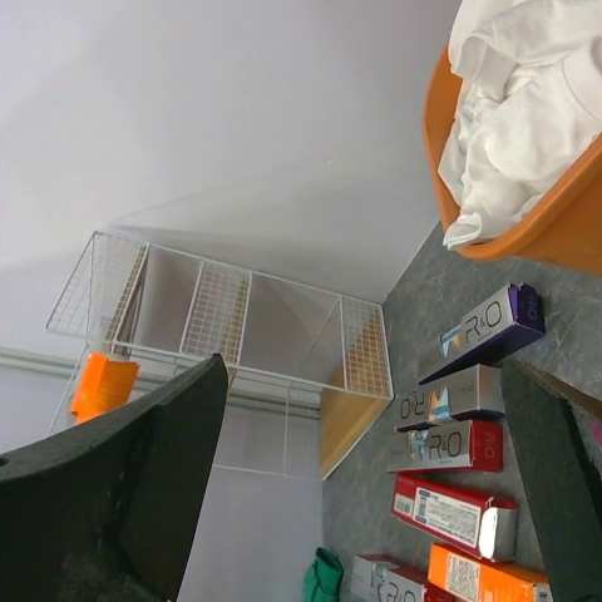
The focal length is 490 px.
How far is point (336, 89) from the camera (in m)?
0.612
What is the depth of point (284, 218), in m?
0.748
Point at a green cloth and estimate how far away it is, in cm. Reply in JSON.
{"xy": [324, 576], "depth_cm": 79.0}
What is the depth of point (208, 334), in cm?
70.9
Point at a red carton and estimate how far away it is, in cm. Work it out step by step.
Position in the image: (477, 521)
Endpoints: (449, 542), (461, 488)
Size in pixels = sqrt((461 - 449)**2 + (542 - 488)**2) = 55 px
True size ~ 5.3 cm
Depth = focal length * true size / size in pixels = 490 * 5.3 / 55 = 47.2 cm
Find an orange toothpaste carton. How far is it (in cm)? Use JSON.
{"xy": [474, 580], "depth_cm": 45.0}
